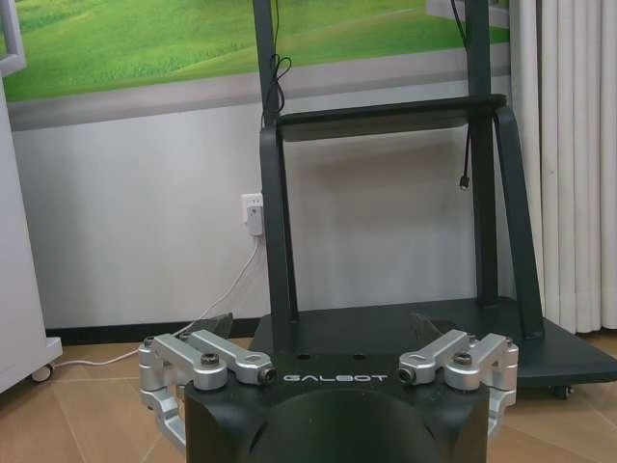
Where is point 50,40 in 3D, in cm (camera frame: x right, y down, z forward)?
(-74.1, -56.7, 110.1)

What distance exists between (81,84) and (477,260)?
1234mm

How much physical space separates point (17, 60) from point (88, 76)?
215 millimetres

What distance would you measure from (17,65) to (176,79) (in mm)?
483

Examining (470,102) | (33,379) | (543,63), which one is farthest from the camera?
(33,379)

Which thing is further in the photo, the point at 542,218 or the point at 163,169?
the point at 163,169

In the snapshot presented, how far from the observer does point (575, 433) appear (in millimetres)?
626

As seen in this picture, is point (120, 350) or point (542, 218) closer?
point (542, 218)

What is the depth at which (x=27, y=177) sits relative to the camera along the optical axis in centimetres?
115.6

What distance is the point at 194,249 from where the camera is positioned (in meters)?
1.149

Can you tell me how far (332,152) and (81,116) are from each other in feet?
2.481

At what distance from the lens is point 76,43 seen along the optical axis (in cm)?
109.7

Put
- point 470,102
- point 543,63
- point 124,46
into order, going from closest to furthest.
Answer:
point 470,102
point 543,63
point 124,46

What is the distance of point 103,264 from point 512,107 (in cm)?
125.8

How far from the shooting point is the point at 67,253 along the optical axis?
1.180 metres

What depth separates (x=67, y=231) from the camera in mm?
1172

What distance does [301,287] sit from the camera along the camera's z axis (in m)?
1.132

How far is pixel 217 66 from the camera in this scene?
1075mm

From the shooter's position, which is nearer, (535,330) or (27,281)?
(535,330)

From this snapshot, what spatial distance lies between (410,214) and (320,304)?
372 mm

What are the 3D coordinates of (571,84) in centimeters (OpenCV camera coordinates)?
(62.2, -34.9, 87.2)

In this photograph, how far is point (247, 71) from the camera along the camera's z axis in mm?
1071

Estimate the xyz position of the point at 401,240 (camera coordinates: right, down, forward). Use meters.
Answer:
(0.283, 0.018, 1.095)
